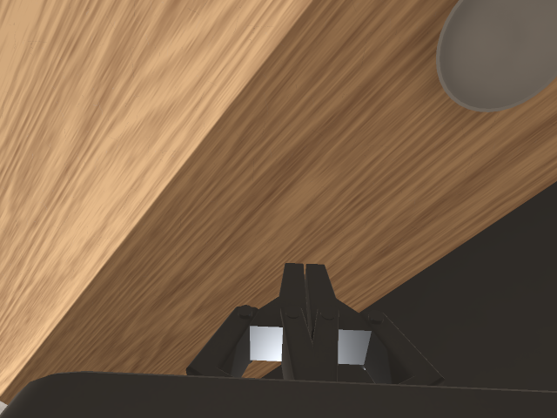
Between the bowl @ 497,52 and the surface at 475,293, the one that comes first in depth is the bowl @ 497,52.
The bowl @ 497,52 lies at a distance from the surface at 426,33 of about 6.8 centimeters.
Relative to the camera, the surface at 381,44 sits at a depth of 28.7 centimeters.
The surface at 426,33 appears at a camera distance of 28.0 centimeters.
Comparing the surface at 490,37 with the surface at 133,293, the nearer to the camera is the surface at 490,37.
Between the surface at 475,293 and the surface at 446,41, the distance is 42.9 centimeters.
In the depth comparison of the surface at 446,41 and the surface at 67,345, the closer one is the surface at 446,41.
